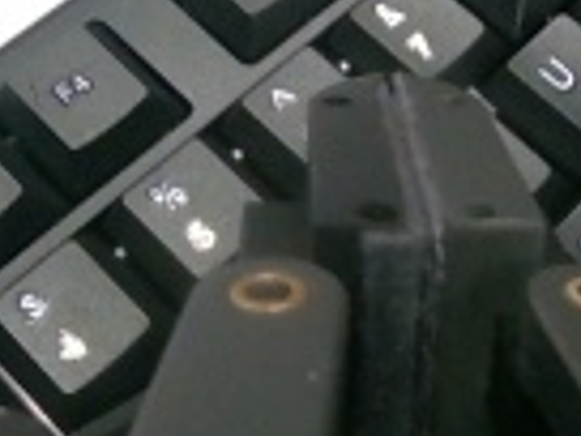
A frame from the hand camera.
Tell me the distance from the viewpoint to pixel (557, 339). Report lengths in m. about 0.071 meters
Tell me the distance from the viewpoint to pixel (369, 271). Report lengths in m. about 0.080 meters
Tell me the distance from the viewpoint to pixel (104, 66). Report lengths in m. about 0.115 meters
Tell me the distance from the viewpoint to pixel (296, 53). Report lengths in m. about 0.118 meters
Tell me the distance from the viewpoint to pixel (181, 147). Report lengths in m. about 0.111 meters
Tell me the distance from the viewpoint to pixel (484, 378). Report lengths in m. about 0.084 meters
